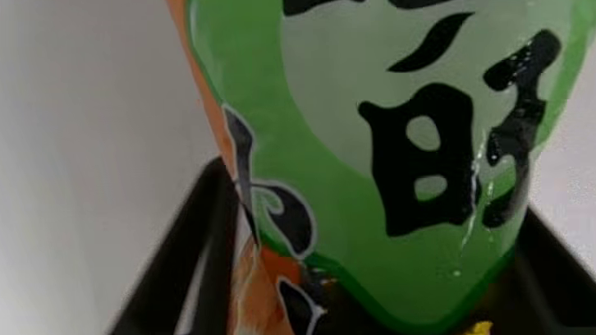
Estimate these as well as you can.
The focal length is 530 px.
<question>Estimate the camera's range to the surface at <87, 323>. [inches] Leave out the unit.</question>
<answer>6</answer>
<question>Distance between the surface at <158, 185> and the surface at <84, 321> please
[inches] Leave out the unit.</question>
<answer>2</answer>
<question>I want to know how far the surface at <87, 323> is from the surface at <48, 83>. [inches] Leave out the unit.</question>
<answer>3</answer>
<question>Work out how far the surface at <103, 85> is from the camera's viewpoint. [inches] Leave out the unit.</question>
<answer>6</answer>
<question>Where along the depth axis is the surface at <48, 83>, counting from the camera, in inches? Leave out the unit.</question>
<answer>6</answer>
